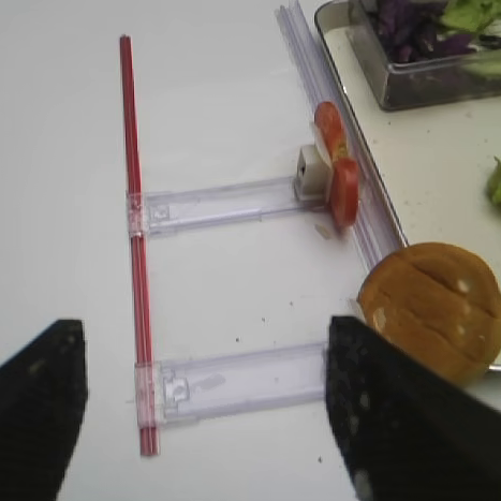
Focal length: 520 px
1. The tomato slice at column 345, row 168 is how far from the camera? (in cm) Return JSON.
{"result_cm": 34.9}
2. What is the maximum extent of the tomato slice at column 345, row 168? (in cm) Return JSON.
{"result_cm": 4.7}
